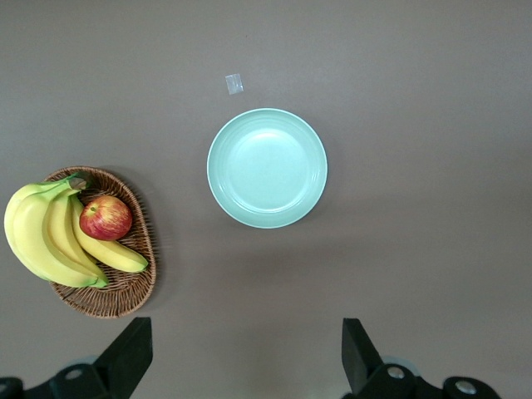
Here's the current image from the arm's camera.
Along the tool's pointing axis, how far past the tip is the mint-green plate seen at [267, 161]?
about 391 mm
